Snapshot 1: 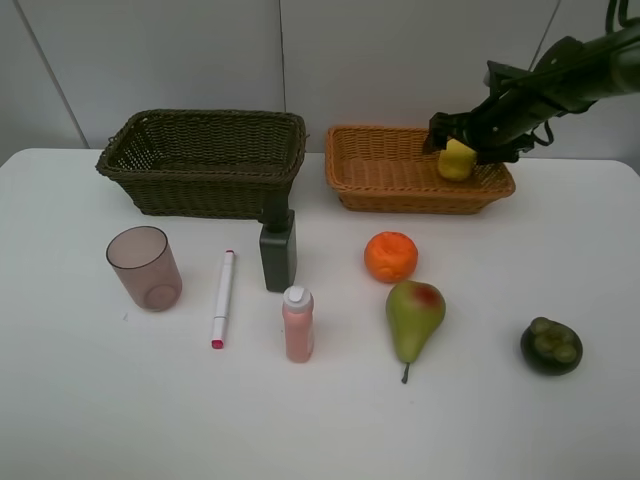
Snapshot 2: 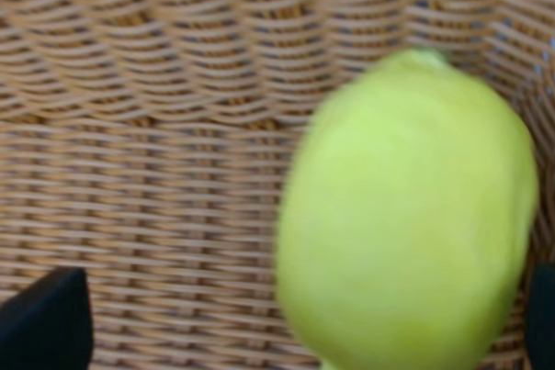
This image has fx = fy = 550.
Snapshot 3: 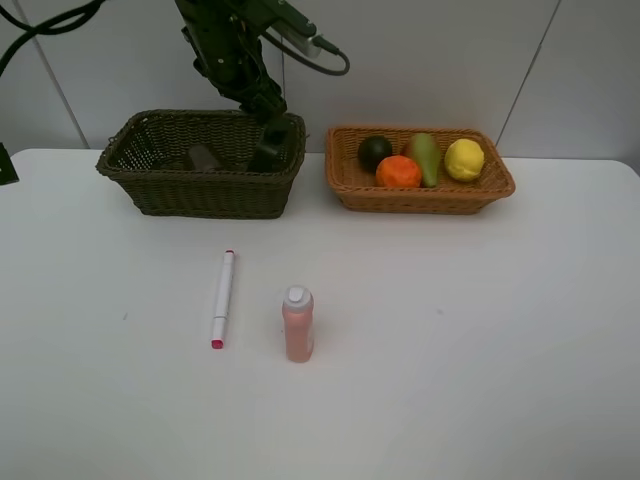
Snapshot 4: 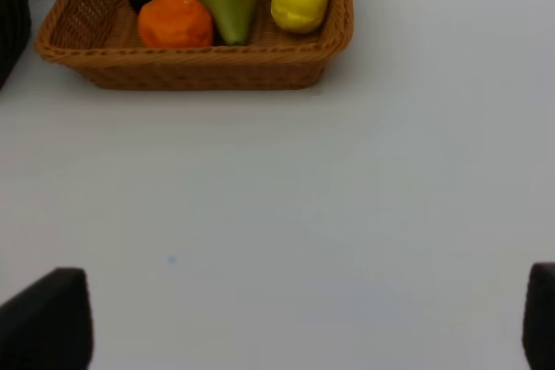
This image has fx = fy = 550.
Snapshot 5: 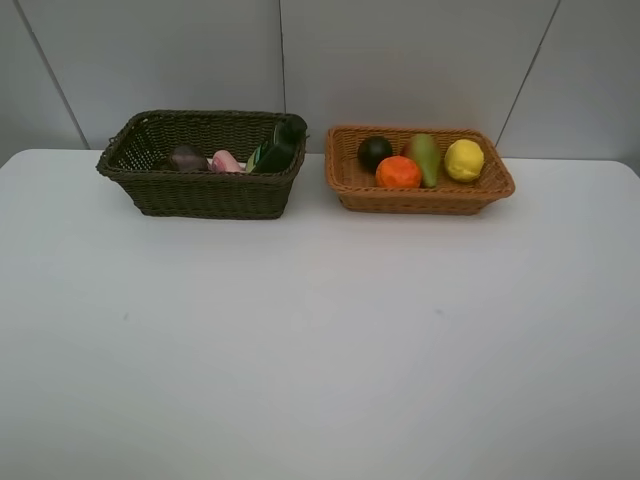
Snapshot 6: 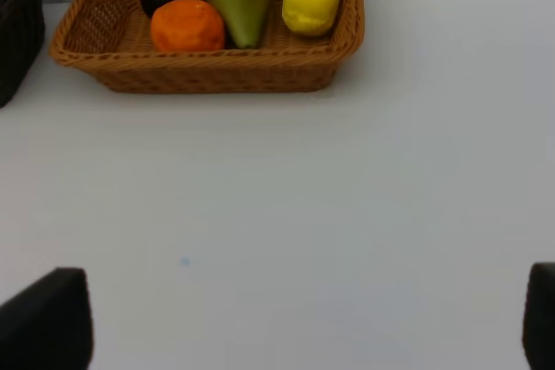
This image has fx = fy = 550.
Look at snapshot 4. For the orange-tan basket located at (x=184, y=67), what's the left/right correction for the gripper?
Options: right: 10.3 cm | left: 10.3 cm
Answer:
left: 10.3 cm
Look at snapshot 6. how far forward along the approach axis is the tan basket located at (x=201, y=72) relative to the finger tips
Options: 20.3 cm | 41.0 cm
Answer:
41.0 cm
